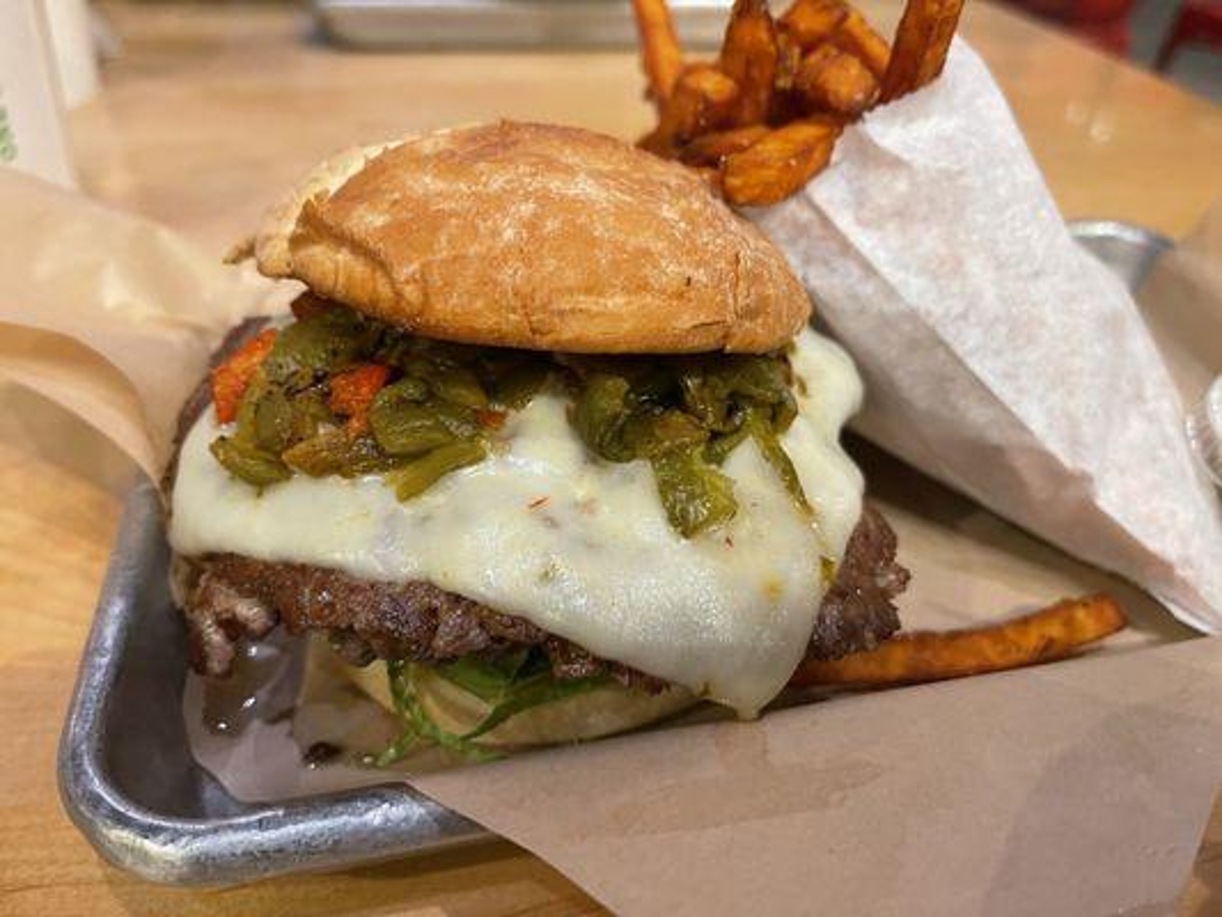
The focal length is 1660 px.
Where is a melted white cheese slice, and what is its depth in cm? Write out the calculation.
Pixel: (576, 537)
Opposite edges: (177, 516), (837, 551)
Apparent size = sqrt((837 - 177)^2 + (551 - 516)^2) = 661 px
Physical size ≈ 12.3 cm
Depth = focal length * physical size / apparent size = 1660 * 12.3 / 661 = 30.9 cm
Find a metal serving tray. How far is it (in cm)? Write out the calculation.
Pixel: (189, 801)
Opposite edges: (69, 810), (1161, 251)
Apparent size = sqrt((1161 - 69)^2 + (810 - 251)^2) = 1227 px
Physical size ≈ 21.8 cm
Depth = focal length * physical size / apparent size = 1660 * 21.8 / 1227 = 29.5 cm
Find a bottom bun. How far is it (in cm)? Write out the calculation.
Pixel: (537, 718)
Opposite edges: (345, 672), (693, 704)
Apparent size = sqrt((693 - 345)^2 + (704 - 672)^2) = 349 px
Physical size ≈ 6.8 cm
Depth = focal length * physical size / apparent size = 1660 * 6.8 / 349 = 32.3 cm
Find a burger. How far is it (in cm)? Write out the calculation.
Pixel: (526, 445)
Opposite edges: (209, 377), (890, 535)
Apparent size = sqrt((890 - 209)^2 + (535 - 377)^2) = 699 px
Physical size ≈ 13.1 cm
Depth = focal length * physical size / apparent size = 1660 * 13.1 / 699 = 31.1 cm
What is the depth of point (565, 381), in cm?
32.6
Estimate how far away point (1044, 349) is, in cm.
37.4
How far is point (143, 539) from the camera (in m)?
0.34
